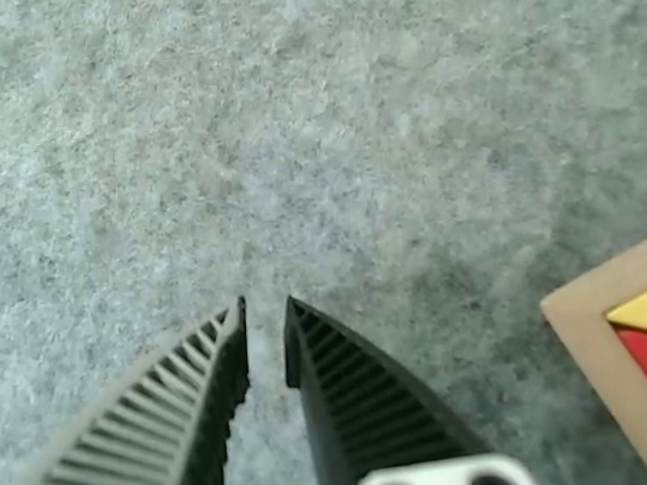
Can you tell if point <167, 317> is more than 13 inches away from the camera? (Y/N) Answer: N.
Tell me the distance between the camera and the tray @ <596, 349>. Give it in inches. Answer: 4.8 inches.
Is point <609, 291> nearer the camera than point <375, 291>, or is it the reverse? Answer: Point <609, 291>.
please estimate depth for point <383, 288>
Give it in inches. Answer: 6.1 inches.
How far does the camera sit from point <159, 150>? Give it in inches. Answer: 7.0 inches.
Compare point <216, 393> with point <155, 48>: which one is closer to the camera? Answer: Point <216, 393>.
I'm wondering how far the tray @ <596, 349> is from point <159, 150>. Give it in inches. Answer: 5.0 inches.
